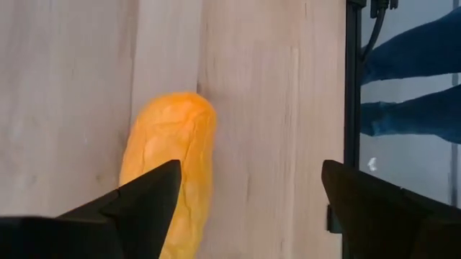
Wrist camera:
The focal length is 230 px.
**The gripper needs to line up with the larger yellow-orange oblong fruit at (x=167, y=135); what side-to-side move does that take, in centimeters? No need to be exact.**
5 left

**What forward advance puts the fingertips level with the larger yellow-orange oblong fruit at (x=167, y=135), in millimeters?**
25

